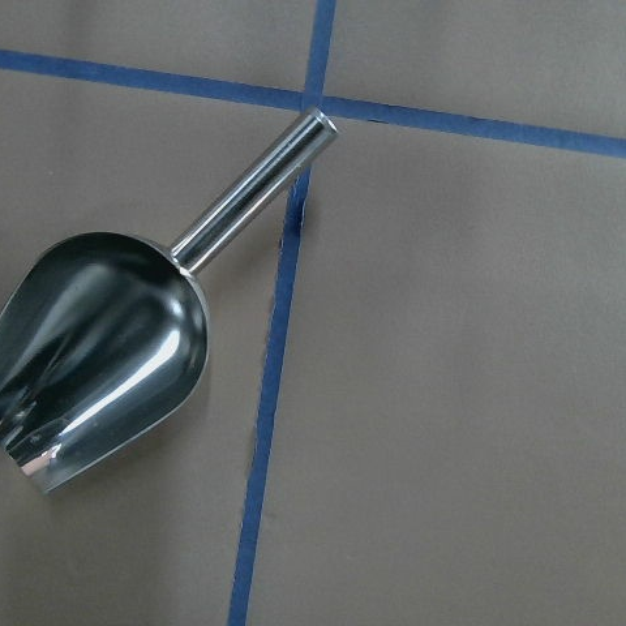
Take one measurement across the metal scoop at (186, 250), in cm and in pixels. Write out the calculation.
Physical span ≈ 23.5 cm
Edge pixels: (0, 445), (320, 112)
Apparent span = √((320 − 0)² + (445 − 112)²) = 462 px
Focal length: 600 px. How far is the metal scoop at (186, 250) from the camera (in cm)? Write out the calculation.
Distance from the camera = focal length × physical span / apparent span = 600 × 23.5 / 462 = 30.5 cm
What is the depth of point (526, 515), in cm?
33.6
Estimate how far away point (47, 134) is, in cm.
32.4
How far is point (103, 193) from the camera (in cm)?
32.6
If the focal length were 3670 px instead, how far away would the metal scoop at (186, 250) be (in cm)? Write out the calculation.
Distance from the camera = focal length × physical span / apparent span = 3670 × 23.5 / 462 = 186.7 cm
